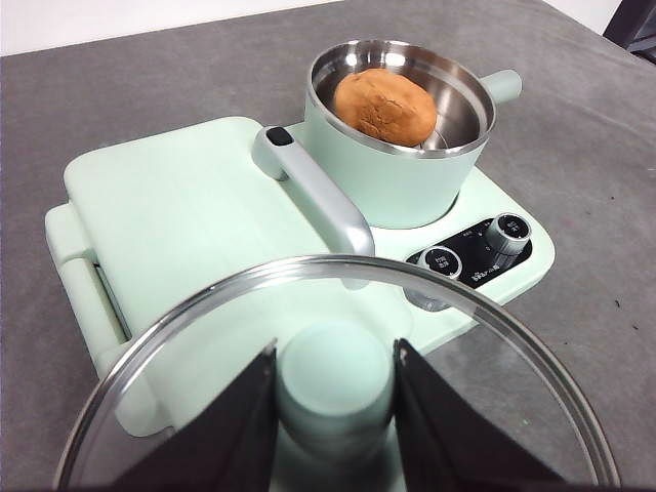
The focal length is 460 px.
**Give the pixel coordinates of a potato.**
<384, 106>

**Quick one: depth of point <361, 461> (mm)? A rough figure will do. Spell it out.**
one hundred fourteen millimetres

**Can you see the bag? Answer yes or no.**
no

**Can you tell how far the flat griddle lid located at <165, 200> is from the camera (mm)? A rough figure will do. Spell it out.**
three hundred forty-one millimetres

